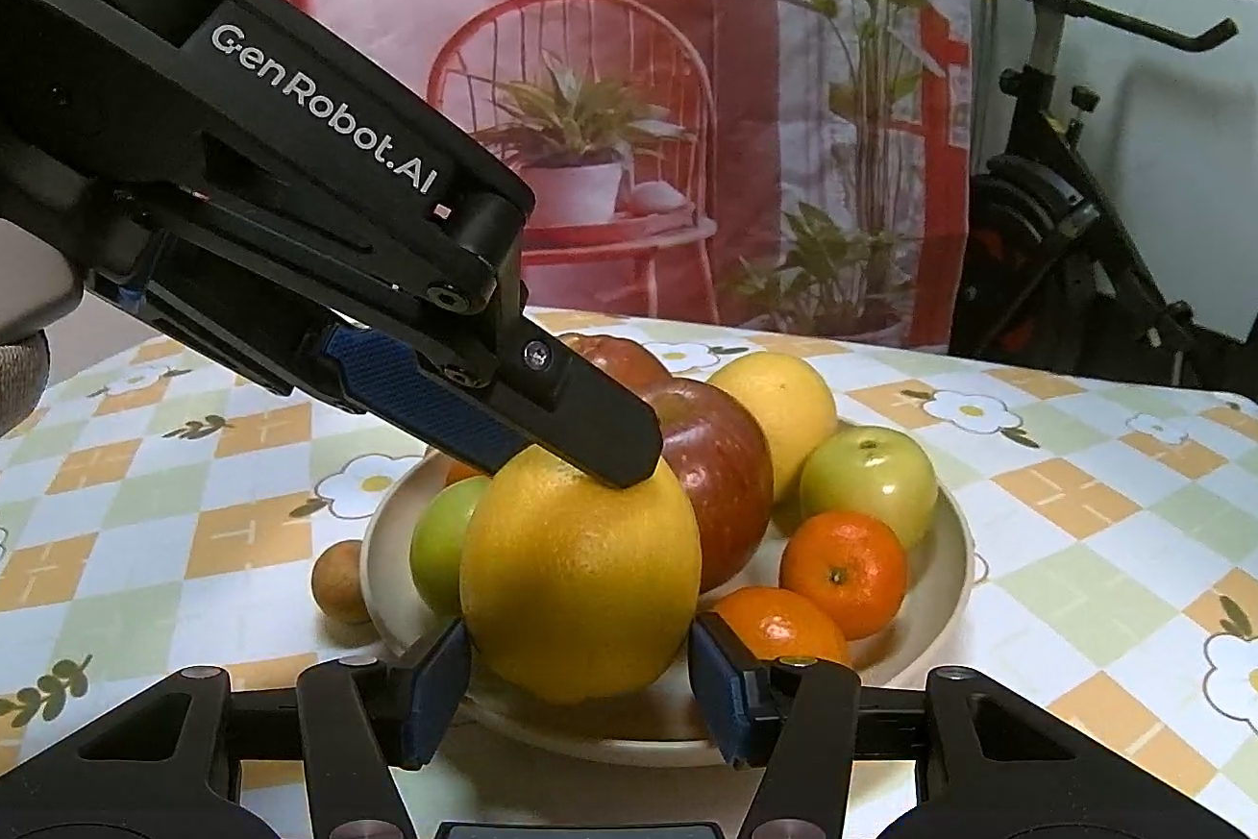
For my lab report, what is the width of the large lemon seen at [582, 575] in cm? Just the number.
4.6
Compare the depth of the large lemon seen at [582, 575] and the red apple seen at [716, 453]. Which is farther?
red apple
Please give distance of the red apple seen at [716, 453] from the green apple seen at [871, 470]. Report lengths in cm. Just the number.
5.8
